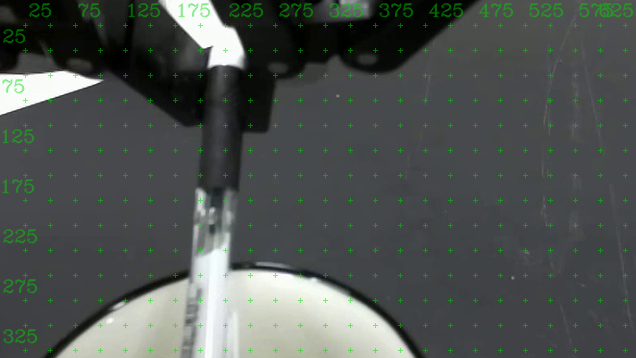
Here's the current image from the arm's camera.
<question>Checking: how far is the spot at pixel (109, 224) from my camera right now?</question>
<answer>Around 0.318 m.</answer>
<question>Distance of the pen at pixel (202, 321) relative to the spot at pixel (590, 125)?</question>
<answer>My estimate is 0.311 m.</answer>
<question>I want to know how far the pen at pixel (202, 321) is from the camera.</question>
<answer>0.142 m.</answer>
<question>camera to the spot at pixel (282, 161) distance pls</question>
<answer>About 0.355 m from the camera.</answer>
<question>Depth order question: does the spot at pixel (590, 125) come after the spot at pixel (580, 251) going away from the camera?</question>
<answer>Yes</answer>
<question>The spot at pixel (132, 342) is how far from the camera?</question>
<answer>0.146 m from the camera.</answer>
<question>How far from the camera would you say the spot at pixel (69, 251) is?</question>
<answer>Looks like 0.304 m.</answer>
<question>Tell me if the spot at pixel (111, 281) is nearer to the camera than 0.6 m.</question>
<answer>Yes</answer>
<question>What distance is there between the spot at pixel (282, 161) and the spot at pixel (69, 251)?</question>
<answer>Just about 0.125 m.</answer>
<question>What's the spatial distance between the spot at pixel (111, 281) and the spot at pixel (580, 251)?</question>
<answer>It comes to 0.225 m.</answer>
